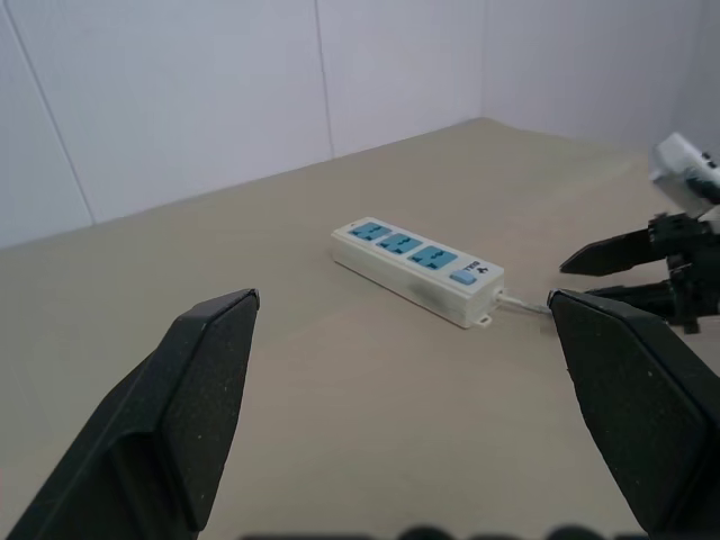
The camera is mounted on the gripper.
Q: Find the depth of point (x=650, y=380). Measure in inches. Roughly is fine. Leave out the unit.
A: 3
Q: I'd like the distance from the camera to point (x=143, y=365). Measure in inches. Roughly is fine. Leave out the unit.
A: 3
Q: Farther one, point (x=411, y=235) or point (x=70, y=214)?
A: point (x=70, y=214)
